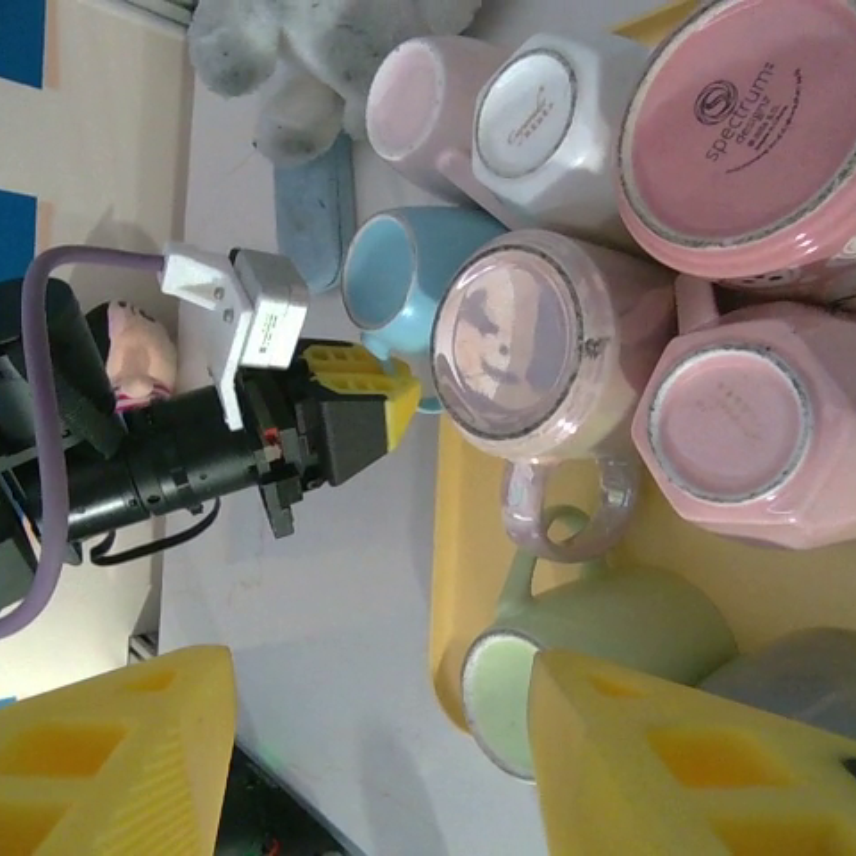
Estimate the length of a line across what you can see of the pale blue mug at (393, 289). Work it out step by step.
True size ≈ 7.4 cm
Endpoints: (361, 340), (446, 208)
Apparent size = √((446 − 361)² + (340 − 208)²) = 157 px
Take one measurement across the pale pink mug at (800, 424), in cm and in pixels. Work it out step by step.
True size ≈ 7.0 cm
Endpoints: (772, 544), (828, 310)
Apparent size = √((828 − 772)² + (544 − 310)²) = 241 px
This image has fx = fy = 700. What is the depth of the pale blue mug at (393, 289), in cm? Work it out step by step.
Depth = focal length × true size / apparent size = 700 × 7.4 / 157 = 33.0 cm
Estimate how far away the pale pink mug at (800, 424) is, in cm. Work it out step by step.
Depth = focal length × true size / apparent size = 700 × 7.0 / 241 = 20.3 cm
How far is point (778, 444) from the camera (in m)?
0.19
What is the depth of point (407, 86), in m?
0.32
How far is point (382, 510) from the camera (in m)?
0.49
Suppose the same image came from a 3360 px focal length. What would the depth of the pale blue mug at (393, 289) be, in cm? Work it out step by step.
Depth = focal length × true size / apparent size = 3360 × 7.4 / 157 = 158.4 cm
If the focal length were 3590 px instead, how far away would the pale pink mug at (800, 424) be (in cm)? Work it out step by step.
Depth = focal length × true size / apparent size = 3590 × 7.0 / 241 = 104.3 cm
